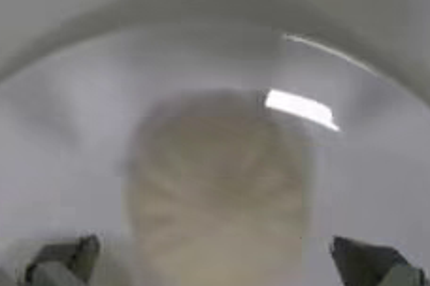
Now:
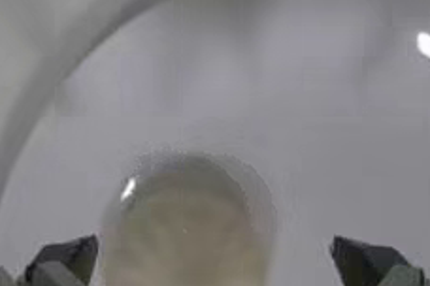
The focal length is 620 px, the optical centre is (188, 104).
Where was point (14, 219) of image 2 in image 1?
out of view
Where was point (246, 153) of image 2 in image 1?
[126, 233]
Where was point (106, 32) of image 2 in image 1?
out of view
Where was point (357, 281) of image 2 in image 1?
on the gripper
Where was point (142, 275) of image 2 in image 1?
out of view
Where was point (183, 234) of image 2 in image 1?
out of view
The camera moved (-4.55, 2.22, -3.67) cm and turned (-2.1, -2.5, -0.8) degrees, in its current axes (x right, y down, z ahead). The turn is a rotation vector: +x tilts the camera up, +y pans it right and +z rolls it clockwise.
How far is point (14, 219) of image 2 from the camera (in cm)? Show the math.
Same point in image 1: out of view, so can't triangulate
Estimated depth ≈ 29.4 cm
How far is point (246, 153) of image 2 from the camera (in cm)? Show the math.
Same point in image 1: (126, 233)
Lens distortion: small
Corrected for the turn = (126, 233) rotated by (2.1, 2.5, 0.8) degrees = (152, 208)
Parallax in x = 152 - 246 = -94 px
Pixels from centre = 152 - 188 = -36 px
Depth = (focal length · move right - pixels from centre · move ahead) / parallax = (620 · (-4.55) - (-36) · (-3.67)) / (-94) = (-2821 - 132.12) / (-94) = -2953.12 / (-94) = 31.4 cm
